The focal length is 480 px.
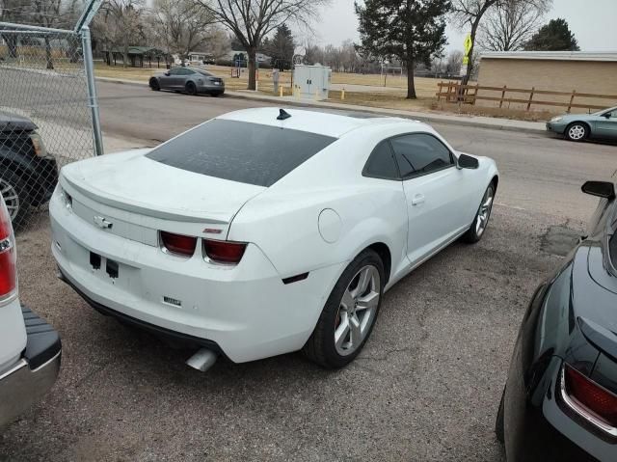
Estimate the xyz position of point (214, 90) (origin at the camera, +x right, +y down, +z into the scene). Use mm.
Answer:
(-4911, -7355, 25125)

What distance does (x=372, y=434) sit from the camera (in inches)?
96.3

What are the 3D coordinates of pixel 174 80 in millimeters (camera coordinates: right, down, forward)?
(-7081, -7976, 25500)

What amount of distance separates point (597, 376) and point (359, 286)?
1621 millimetres

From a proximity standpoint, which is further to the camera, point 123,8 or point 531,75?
point 123,8

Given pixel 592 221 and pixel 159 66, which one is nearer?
pixel 592 221

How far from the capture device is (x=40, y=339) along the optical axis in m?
1.94

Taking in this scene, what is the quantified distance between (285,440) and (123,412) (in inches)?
34.0

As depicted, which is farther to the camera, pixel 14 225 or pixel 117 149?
pixel 117 149

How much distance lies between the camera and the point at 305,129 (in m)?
3.34

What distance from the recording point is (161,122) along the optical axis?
14.1 m

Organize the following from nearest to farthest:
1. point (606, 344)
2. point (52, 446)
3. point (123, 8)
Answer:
1. point (606, 344)
2. point (52, 446)
3. point (123, 8)

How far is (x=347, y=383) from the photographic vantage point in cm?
283

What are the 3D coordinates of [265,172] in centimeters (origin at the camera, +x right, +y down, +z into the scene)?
(-25, -35, 285)

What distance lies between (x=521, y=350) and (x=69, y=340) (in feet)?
8.70

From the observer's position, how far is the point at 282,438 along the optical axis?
2.40 m

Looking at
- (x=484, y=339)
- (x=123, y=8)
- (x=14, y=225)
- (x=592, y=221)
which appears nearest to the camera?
(x=484, y=339)

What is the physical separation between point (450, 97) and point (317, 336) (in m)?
24.7

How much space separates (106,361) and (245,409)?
3.09 ft

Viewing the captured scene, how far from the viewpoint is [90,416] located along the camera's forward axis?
247cm

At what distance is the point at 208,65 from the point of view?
79.8 m

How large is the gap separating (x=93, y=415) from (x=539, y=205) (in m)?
6.53

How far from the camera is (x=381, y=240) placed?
301 centimetres
